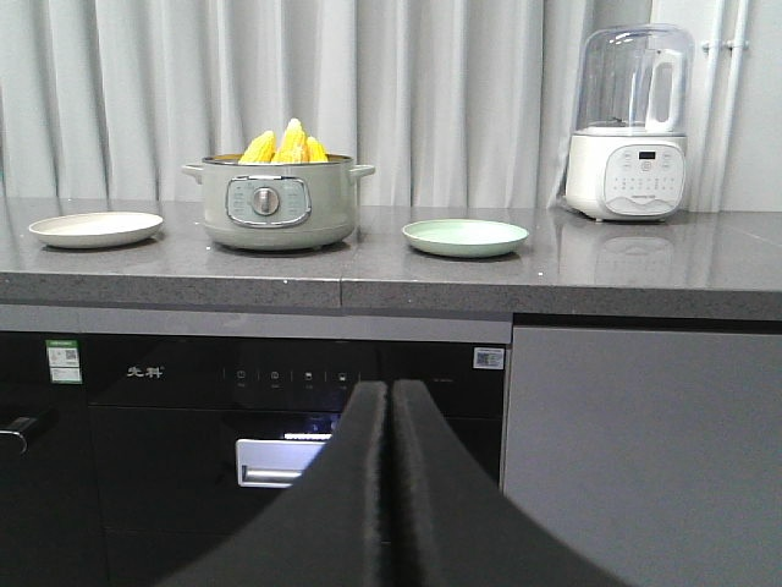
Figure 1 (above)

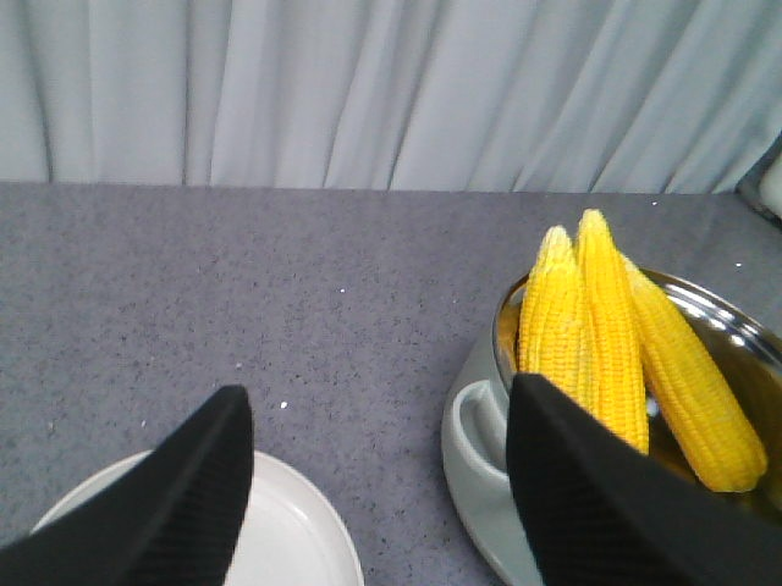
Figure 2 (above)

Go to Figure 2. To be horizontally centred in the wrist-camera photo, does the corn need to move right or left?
left
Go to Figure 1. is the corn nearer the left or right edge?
left
